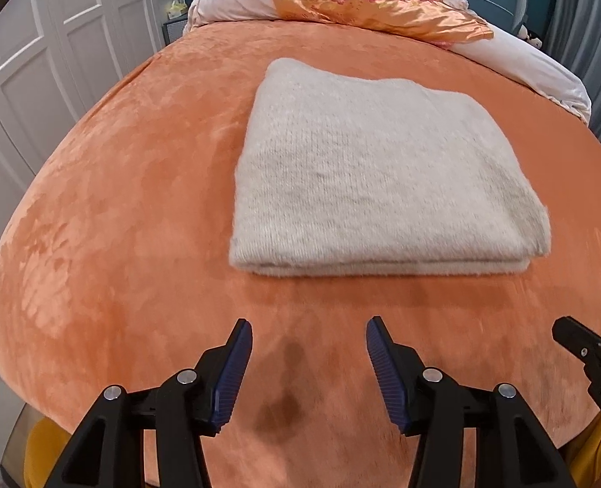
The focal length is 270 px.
- orange bed cover visible? Format: JSON
- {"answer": true}
- Give a pixel on a cream knitted garment, and its distance along the optical axis in cm. Format: JSON
- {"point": [377, 171], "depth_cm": 16.6}
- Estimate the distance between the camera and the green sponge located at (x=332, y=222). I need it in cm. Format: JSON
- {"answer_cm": null}
